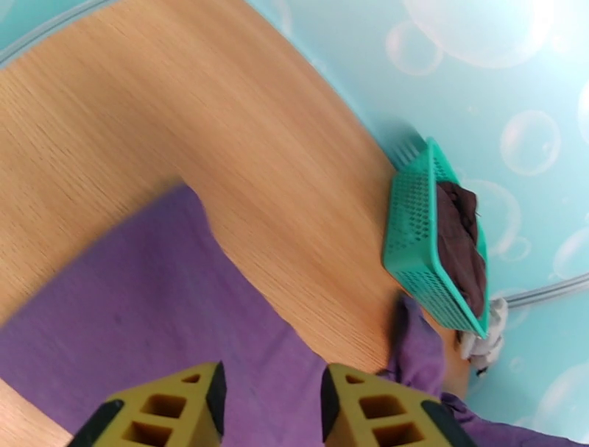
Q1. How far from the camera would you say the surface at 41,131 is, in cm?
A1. 18.9

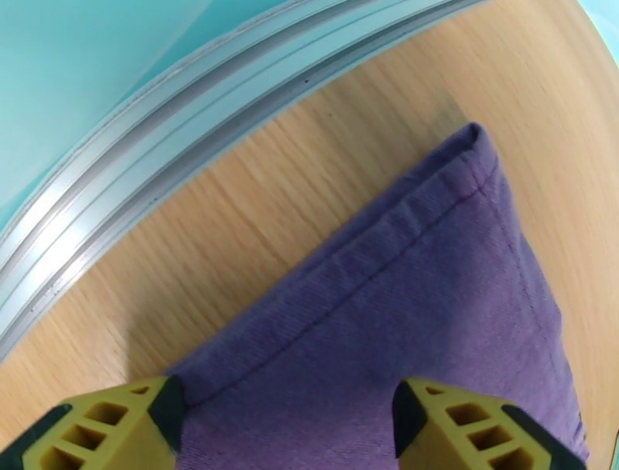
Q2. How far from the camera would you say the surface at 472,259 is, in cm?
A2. 10.4

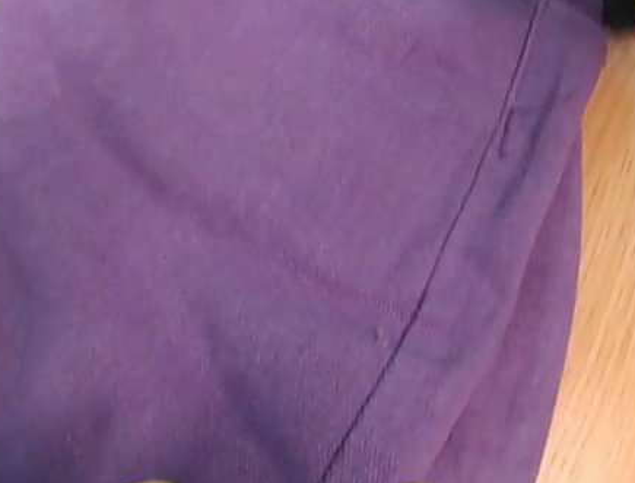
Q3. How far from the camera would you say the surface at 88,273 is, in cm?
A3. 16.5

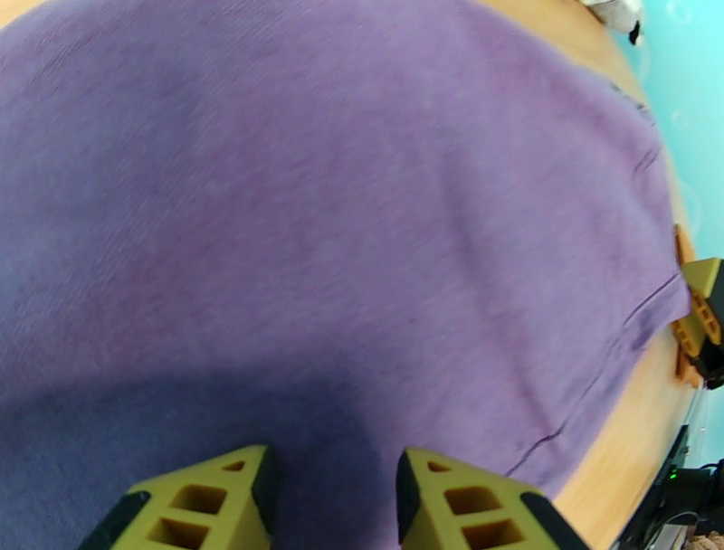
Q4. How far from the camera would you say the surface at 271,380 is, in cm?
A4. 9.7

